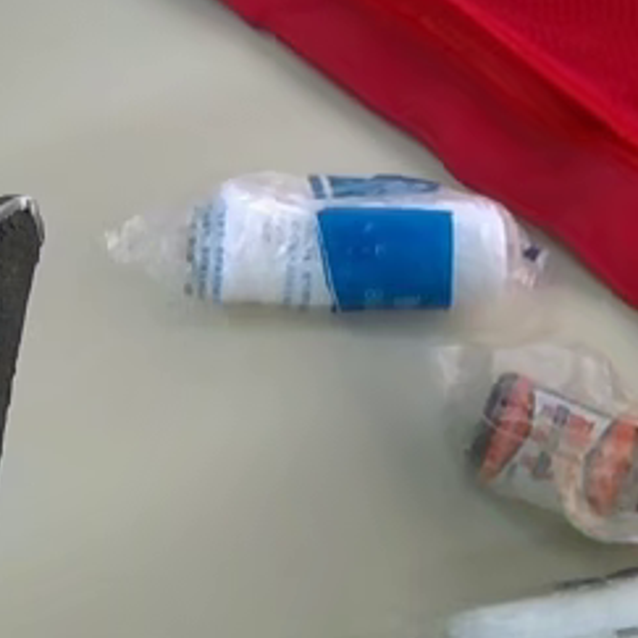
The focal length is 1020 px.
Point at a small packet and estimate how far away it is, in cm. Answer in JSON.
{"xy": [284, 240], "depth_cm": 28.9}
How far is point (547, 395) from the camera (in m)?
0.263
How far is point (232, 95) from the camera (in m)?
0.350
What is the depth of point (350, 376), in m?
0.283
